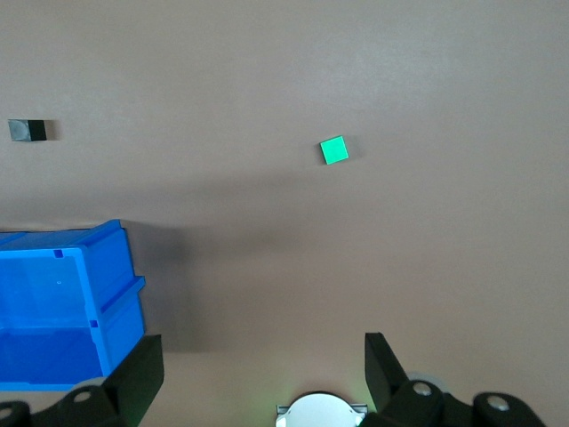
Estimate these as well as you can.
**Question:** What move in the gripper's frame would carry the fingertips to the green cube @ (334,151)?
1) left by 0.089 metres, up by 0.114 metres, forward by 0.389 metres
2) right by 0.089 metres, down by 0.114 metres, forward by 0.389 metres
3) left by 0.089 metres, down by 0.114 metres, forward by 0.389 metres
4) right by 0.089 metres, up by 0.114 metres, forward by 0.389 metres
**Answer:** 4

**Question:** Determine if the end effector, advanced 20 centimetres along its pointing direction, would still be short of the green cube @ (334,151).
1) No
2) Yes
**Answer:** 2

